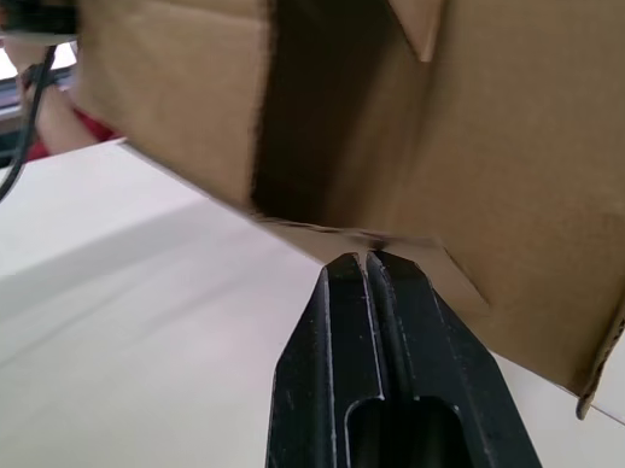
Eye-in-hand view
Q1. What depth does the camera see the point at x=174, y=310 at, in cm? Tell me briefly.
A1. The point at x=174, y=310 has a depth from the camera of 32.3cm.

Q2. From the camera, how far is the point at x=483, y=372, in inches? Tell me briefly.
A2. From the viewpoint of this photo, the point at x=483, y=372 is 2.5in away.

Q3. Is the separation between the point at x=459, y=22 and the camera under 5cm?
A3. no

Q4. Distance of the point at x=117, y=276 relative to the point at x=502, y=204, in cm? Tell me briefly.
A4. The point at x=502, y=204 and the point at x=117, y=276 are 33.1cm apart.

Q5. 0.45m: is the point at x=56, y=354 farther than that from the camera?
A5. no

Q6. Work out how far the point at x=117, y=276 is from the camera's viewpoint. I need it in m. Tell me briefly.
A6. The point at x=117, y=276 has a depth from the camera of 0.369m.

